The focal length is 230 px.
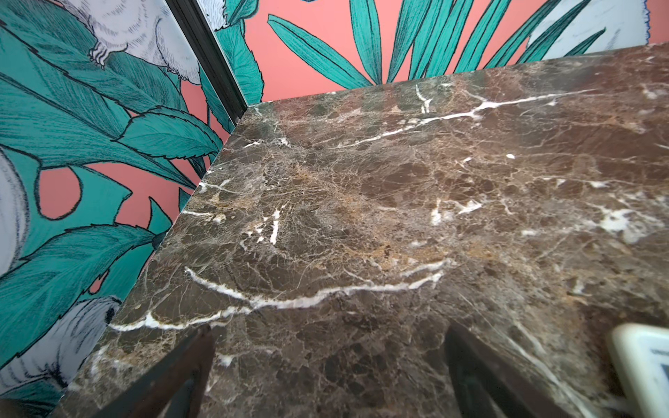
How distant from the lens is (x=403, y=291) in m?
0.169

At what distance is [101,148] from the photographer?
0.846 ft

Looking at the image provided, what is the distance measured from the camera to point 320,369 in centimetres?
15.2

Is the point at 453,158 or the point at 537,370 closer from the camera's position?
the point at 537,370

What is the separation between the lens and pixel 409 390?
0.135 meters

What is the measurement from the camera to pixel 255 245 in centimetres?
22.6

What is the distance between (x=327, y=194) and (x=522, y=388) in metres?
0.199

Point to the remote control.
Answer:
(644, 361)

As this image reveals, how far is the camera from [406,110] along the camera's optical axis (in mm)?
305

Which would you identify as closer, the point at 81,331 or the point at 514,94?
the point at 81,331

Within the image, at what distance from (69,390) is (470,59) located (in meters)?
0.563

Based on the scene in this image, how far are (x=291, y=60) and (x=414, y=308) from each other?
397 mm

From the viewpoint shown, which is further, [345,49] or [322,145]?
[345,49]

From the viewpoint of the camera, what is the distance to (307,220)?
23.1 centimetres

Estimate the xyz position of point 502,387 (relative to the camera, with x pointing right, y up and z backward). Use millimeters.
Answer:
(48, -48, -65)

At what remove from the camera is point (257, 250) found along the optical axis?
0.727ft

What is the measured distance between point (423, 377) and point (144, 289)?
24.7 cm

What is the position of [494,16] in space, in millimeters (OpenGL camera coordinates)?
(227, 234, -316)
